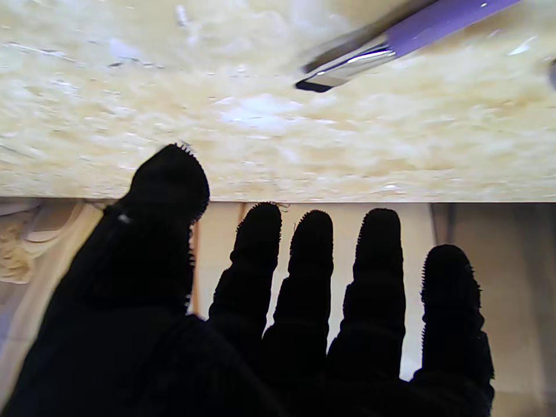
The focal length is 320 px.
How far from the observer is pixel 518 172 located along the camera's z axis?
329mm

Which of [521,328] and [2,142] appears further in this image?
[521,328]

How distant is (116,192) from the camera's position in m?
0.545

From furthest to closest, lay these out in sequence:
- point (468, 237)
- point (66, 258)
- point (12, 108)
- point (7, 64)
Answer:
point (66, 258) > point (468, 237) > point (12, 108) > point (7, 64)

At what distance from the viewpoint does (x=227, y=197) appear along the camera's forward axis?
1.709 feet

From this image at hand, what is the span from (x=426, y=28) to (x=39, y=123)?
1.074ft

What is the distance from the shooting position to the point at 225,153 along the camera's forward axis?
33.9cm

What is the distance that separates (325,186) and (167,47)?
284 millimetres

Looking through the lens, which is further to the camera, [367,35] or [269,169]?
[269,169]

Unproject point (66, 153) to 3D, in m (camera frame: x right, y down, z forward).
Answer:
(-0.250, -0.065, 0.371)

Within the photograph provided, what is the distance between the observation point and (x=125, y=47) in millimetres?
184

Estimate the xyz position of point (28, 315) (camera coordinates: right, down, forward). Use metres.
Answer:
(-0.440, 0.190, 0.546)

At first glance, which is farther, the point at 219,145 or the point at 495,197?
the point at 495,197

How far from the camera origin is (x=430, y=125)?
250mm

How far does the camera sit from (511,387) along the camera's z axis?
410mm

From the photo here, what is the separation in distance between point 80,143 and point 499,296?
0.574 metres

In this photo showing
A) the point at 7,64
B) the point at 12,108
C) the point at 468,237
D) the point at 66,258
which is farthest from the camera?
the point at 66,258

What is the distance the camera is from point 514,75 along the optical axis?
0.185m

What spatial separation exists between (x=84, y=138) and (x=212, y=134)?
0.139 meters

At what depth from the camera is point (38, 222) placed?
0.643m

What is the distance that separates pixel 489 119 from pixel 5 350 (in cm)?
75.4

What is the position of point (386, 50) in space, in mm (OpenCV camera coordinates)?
(57, -83, 166)

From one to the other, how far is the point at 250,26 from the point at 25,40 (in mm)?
136
